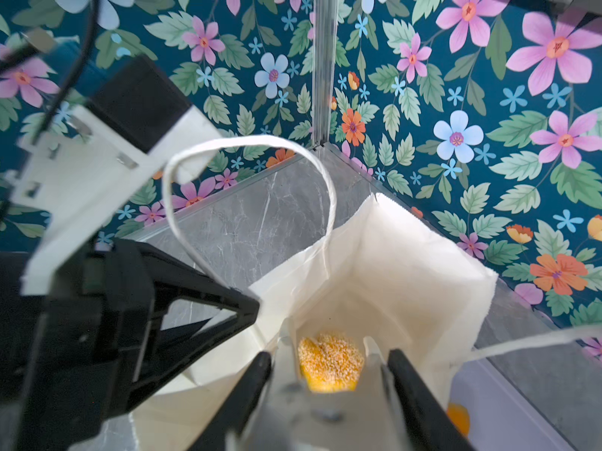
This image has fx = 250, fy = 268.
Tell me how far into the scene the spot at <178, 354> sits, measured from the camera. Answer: Around 0.147 metres.
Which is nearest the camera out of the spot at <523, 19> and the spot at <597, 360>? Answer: The spot at <523, 19> is closer to the camera.
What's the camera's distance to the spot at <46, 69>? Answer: I'd say 0.360 metres.
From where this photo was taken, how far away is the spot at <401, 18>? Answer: Approximately 0.414 metres.
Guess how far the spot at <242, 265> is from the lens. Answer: The spot at <242, 265> sits about 0.496 metres away.
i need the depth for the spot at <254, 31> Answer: 0.473 metres.
